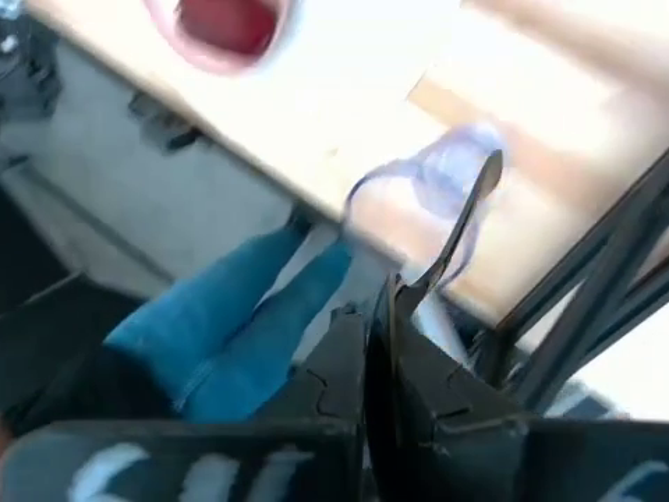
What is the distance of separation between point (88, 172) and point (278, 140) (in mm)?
2445

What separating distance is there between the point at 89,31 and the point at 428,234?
0.505 metres

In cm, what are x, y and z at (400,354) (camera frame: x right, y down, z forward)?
(1.1, 1.8, 7.9)

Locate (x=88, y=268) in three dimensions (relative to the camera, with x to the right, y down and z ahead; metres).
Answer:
(-1.723, 0.122, 3.081)

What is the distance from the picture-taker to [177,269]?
2.482 m

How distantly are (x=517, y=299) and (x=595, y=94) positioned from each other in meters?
0.202

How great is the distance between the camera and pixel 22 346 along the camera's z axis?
2.577 m

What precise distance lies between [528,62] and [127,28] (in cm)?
46.0

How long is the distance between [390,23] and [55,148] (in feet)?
9.263

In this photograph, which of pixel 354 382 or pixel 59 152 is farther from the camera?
pixel 59 152

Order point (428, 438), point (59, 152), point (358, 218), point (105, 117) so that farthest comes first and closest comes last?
point (59, 152), point (105, 117), point (358, 218), point (428, 438)

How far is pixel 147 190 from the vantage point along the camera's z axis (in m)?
2.292

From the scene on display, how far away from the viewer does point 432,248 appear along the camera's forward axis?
18.80 inches

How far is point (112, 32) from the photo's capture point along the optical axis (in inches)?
21.76

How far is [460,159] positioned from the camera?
41.5 centimetres

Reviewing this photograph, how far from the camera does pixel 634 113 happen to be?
1.099ft

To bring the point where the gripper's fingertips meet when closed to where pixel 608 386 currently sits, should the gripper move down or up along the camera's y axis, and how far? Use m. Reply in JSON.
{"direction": "down", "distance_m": 0.113}

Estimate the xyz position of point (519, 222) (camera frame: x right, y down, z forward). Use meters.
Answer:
(0.168, -0.026, 0.417)

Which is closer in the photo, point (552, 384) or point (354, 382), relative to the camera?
point (354, 382)

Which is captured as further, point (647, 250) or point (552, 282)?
point (552, 282)

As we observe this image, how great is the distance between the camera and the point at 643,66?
0.319m

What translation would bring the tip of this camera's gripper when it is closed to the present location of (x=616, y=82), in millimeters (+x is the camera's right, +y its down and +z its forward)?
(197, -140, 222)

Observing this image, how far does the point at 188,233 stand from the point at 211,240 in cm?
15.7

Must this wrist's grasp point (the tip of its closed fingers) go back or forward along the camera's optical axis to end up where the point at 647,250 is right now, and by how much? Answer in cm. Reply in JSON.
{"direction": "forward", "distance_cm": 22.3}

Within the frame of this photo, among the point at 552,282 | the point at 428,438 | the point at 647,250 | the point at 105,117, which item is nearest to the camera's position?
the point at 428,438

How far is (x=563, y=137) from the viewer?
36.5 centimetres

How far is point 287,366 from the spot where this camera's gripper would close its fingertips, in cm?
89.1
